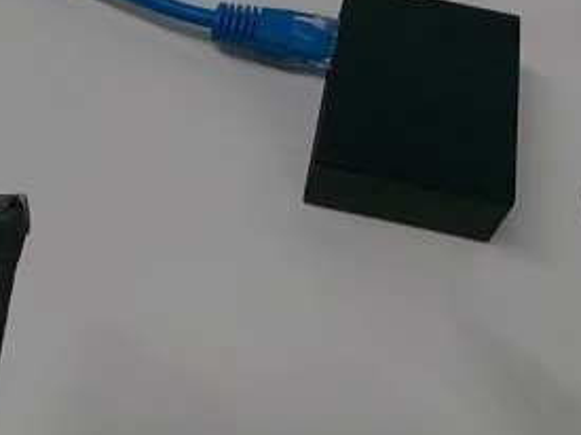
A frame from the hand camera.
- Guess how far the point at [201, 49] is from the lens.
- 19.5 cm
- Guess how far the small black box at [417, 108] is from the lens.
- 17.2 cm
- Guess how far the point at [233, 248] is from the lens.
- 17.4 cm
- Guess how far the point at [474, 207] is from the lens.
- 16.9 cm
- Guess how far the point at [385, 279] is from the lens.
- 17.5 cm
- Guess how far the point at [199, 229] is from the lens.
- 17.5 cm
